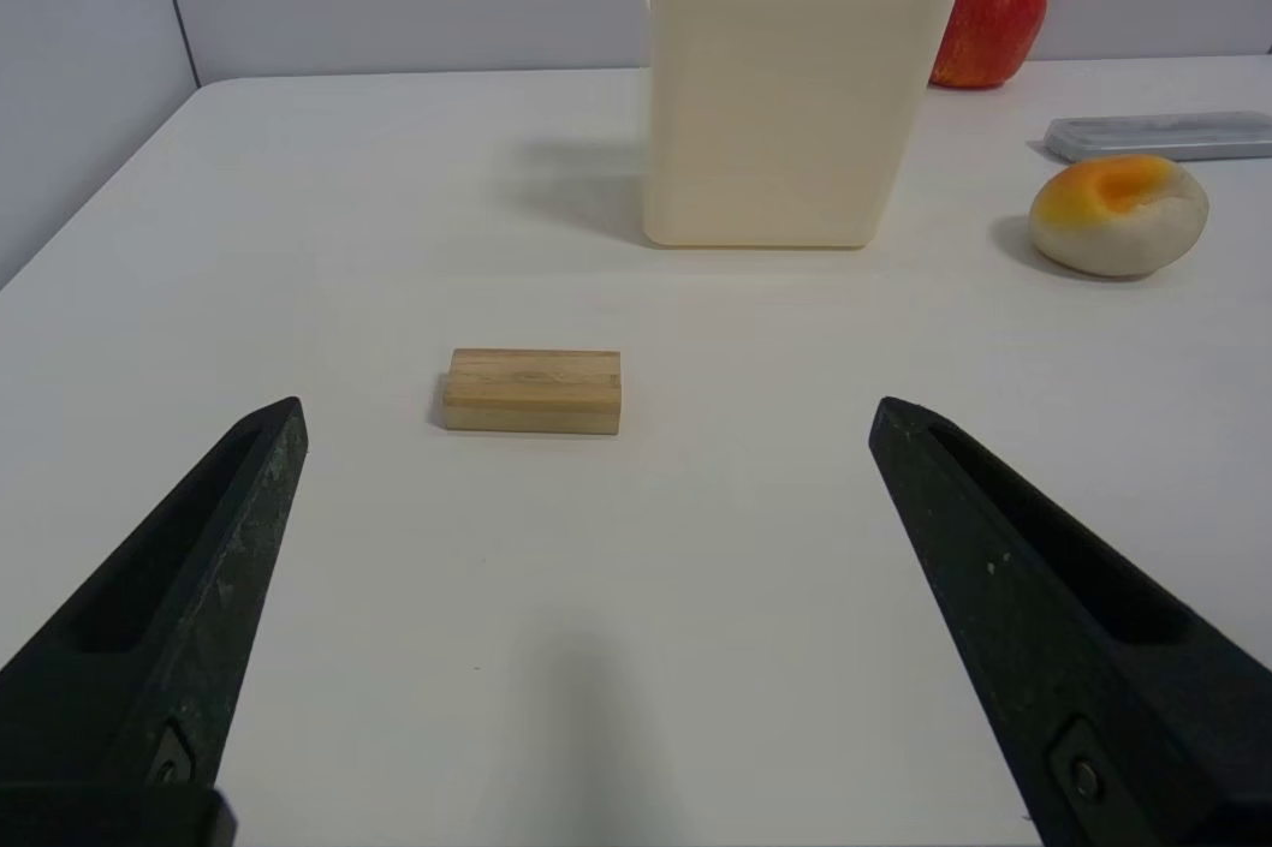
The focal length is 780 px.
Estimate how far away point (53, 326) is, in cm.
34.3
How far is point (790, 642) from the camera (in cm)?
21.2
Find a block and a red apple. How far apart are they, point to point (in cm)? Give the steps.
Block: at (516, 388), depth ≈ 27.4 cm
Red apple: at (986, 55), depth ≈ 50.5 cm
Gap across the image ≈ 38.7 cm
Depth gap = 50.5 - 27.4 = 23.1 cm
Straight-line distance = √(gap across the image² + depth gap²) = √(38.7² + 23.1²) = 45.1 cm
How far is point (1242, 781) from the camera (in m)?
0.063
